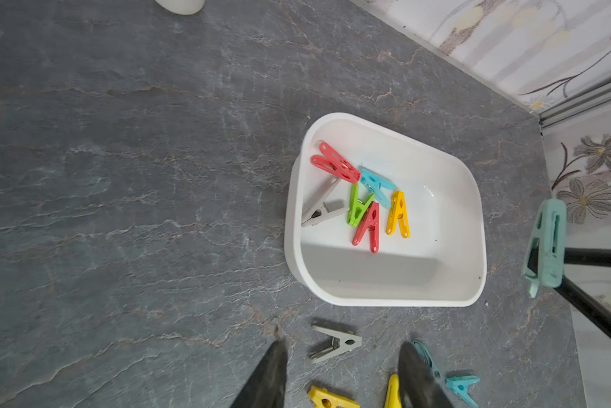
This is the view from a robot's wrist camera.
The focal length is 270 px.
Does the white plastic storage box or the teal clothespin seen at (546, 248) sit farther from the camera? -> The white plastic storage box
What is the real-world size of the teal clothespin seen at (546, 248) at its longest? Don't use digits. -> Six centimetres
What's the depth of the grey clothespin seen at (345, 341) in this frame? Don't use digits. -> Twenty-seven centimetres
